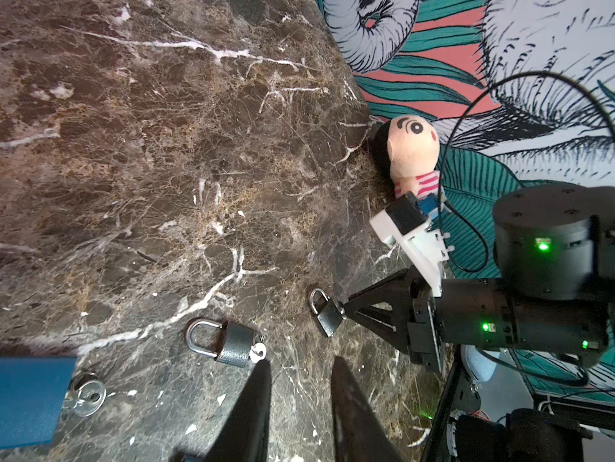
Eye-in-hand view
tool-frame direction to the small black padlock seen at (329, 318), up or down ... down
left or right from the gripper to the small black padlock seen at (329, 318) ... right
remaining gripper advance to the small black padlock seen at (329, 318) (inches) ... 6
